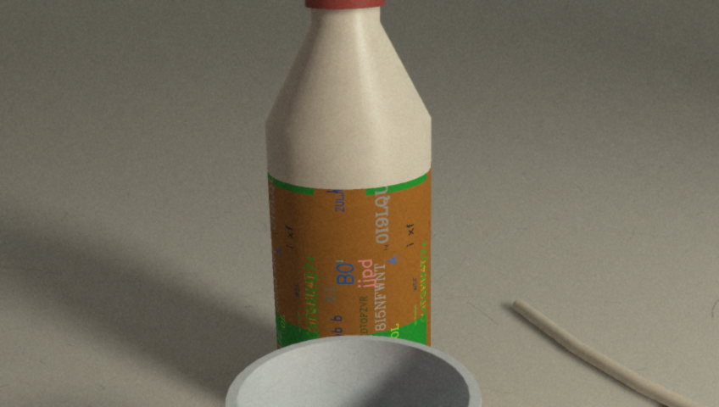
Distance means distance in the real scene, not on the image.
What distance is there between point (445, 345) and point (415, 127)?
0.508 ft

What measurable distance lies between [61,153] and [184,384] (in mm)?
485

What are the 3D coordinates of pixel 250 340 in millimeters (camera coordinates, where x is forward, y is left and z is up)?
(451, 56, -70)

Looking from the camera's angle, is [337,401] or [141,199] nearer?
[337,401]

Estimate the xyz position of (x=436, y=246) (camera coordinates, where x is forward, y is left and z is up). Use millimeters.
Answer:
(574, -50, -28)

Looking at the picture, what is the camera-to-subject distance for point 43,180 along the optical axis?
2.439ft

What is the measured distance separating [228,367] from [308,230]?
0.418 ft

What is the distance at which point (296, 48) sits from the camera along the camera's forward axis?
4.821ft

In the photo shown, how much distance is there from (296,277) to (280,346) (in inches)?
1.51

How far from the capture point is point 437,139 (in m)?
0.85

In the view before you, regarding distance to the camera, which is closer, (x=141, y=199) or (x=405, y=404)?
(x=405, y=404)

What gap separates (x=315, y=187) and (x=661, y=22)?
155.2cm

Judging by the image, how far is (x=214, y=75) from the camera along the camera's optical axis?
122.8 cm

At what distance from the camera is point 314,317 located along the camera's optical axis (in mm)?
337

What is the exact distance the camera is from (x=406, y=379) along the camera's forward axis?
0.27m

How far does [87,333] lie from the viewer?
0.46 metres

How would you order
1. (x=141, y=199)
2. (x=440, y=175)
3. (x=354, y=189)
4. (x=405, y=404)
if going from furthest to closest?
(x=440, y=175) → (x=141, y=199) → (x=354, y=189) → (x=405, y=404)

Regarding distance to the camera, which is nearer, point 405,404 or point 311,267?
point 405,404

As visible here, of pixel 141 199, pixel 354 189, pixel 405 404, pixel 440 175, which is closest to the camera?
pixel 405 404

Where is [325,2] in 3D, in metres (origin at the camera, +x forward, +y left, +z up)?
(0.316, 0.012, 0.072)

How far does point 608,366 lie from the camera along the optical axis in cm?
40.6

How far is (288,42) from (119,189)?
0.88 meters

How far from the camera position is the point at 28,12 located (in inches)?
86.44
